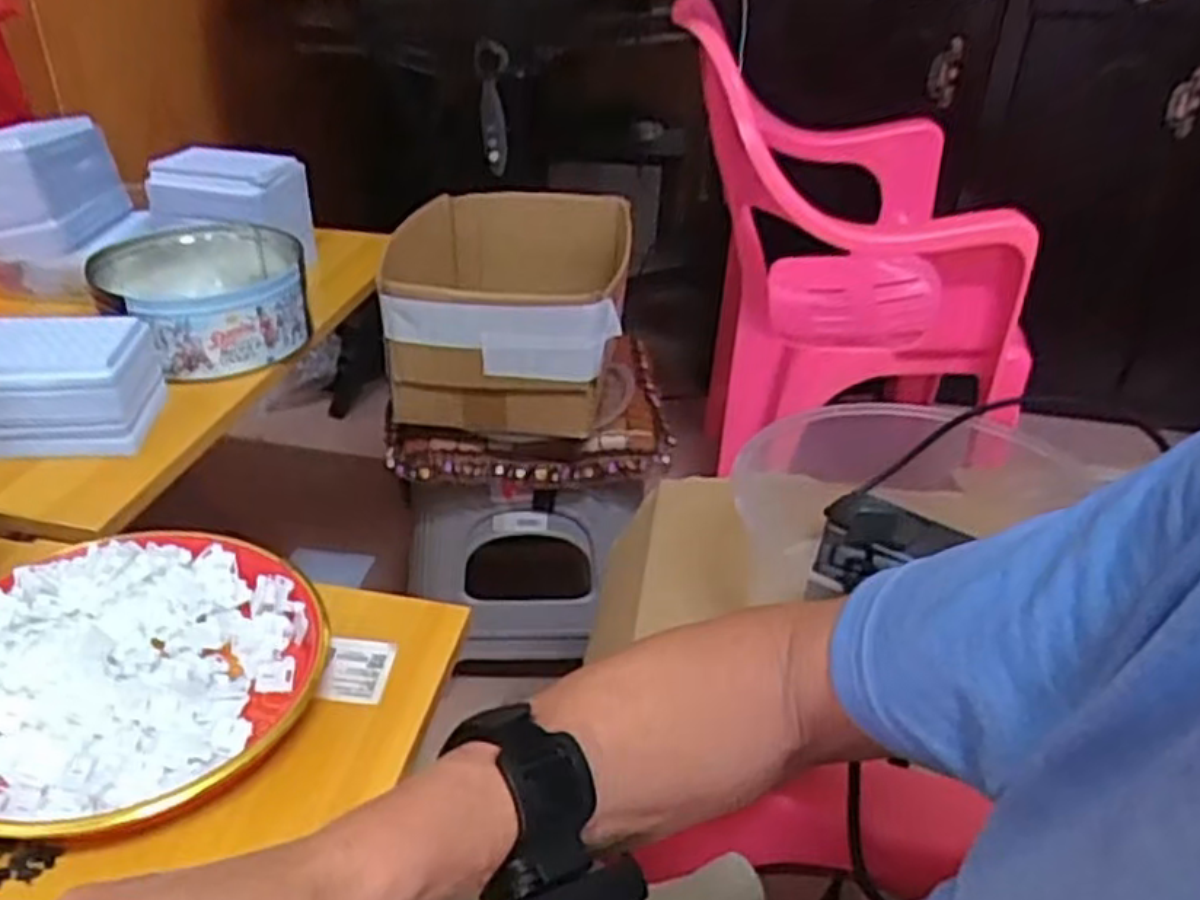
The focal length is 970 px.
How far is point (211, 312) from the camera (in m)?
0.84
